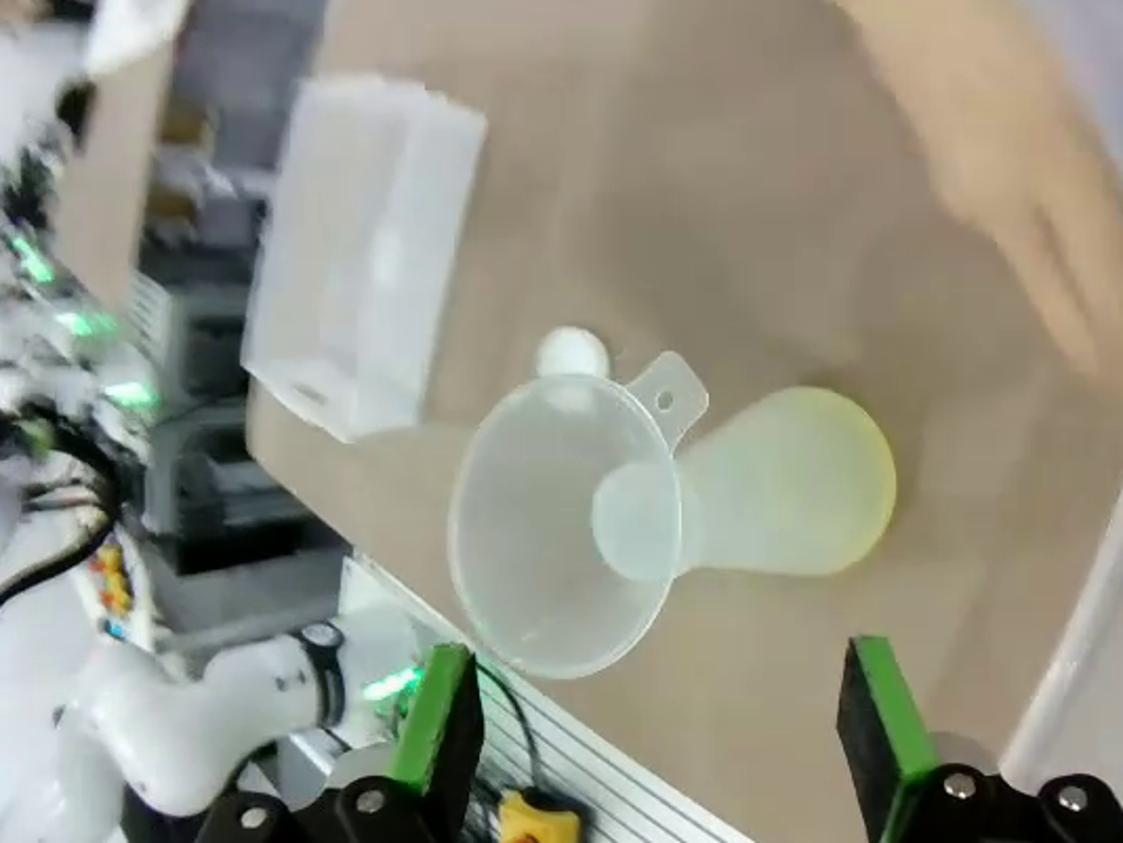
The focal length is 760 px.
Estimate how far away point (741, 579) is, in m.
0.46
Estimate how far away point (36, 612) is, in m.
2.93
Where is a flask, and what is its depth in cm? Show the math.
Pixel: (795, 484)
Edges: (785, 390), (789, 575)
Size in the image = √((789 − 785)² + (575 − 390)²) = 185 px
Real size ≈ 10.8 cm
Distance from the camera = focal length × real size / size in the image = 760 × 10.8 / 185 = 44.4 cm
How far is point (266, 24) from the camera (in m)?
2.62
